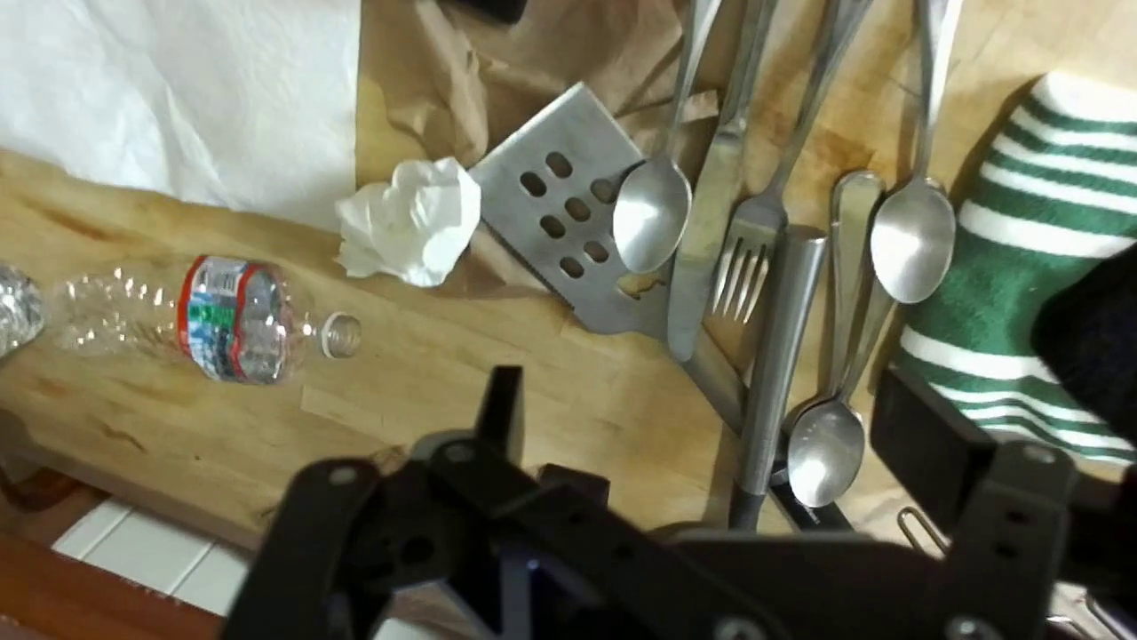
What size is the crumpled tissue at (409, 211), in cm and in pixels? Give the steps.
Real size ≈ 6.6 cm
Edges: (409, 160), (409, 284)
Apparent size = 284 − 160 = 124 px
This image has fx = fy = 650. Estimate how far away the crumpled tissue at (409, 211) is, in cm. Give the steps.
Distance from the camera = focal length × real size / apparent size = 650 × 6.6 / 124 = 34.6 cm
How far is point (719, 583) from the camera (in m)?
0.076
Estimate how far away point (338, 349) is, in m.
0.377
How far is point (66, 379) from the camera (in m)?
0.489
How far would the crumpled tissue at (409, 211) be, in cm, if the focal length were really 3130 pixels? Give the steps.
Distance from the camera = focal length × real size / apparent size = 3130 × 6.6 / 124 = 166.6 cm
